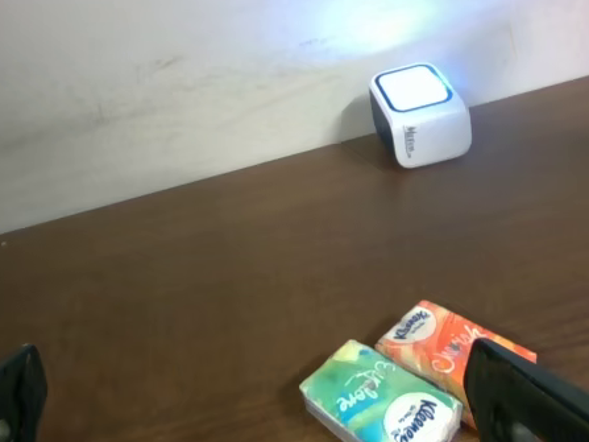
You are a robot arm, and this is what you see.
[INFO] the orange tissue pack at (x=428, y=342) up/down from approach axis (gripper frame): 0.11 metres down.
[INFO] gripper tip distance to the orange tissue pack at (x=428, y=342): 0.20 metres.
